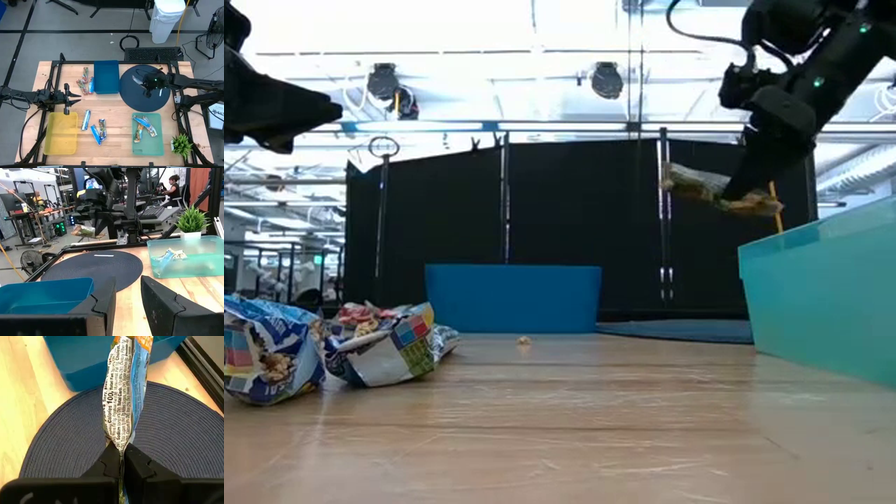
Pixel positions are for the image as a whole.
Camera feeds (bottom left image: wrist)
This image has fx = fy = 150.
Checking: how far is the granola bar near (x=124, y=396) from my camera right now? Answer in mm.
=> 96 mm
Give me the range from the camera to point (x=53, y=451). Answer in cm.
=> 23.7 cm
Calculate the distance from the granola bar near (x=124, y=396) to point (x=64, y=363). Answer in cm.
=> 25.4 cm
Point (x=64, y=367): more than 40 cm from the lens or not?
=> no
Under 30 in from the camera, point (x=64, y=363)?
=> yes
